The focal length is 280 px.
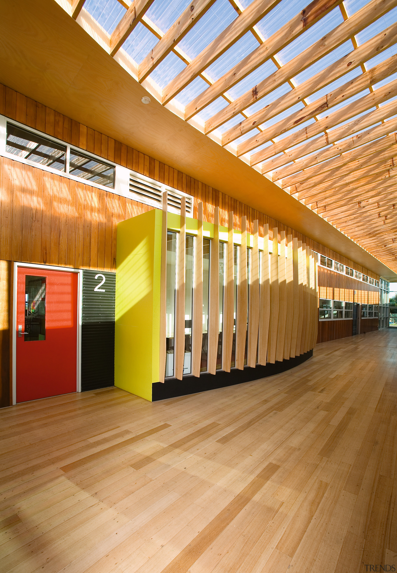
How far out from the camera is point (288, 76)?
3.97 metres

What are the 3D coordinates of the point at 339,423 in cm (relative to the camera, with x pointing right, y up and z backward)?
(199, -193, -401)

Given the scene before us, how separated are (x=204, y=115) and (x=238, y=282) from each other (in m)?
3.28

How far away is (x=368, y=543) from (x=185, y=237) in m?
4.45

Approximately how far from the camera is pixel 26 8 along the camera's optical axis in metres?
3.21

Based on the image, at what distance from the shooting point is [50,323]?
4922 mm

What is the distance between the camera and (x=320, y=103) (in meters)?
4.61

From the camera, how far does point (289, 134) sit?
5.62 metres

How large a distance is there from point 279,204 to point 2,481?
8729 mm

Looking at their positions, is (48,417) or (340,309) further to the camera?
(340,309)

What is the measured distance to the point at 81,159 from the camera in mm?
5328

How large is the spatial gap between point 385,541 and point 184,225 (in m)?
4.56

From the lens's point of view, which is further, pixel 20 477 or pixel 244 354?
pixel 244 354

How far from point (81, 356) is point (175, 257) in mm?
2508

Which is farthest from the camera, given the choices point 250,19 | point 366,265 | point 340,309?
point 366,265

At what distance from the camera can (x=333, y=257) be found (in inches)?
619

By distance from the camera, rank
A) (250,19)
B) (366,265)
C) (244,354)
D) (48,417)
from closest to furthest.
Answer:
(250,19) < (48,417) < (244,354) < (366,265)

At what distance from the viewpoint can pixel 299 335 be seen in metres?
7.96

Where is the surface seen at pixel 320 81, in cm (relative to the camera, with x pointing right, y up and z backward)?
(178, 298, -413)

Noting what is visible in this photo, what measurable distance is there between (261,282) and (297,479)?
14.7 feet

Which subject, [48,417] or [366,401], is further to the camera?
[366,401]

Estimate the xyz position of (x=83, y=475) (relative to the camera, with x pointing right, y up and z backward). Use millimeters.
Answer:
(-1071, -1767, -2648)

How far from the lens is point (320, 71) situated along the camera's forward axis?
4.15 meters
